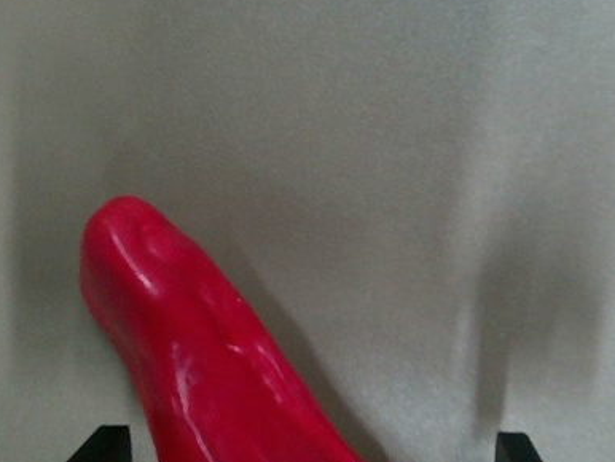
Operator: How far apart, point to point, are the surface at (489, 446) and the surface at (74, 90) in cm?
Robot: 14.0 cm
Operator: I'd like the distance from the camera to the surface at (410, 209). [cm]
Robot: 15.2 cm
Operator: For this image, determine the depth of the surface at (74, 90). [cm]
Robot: 16.0 cm
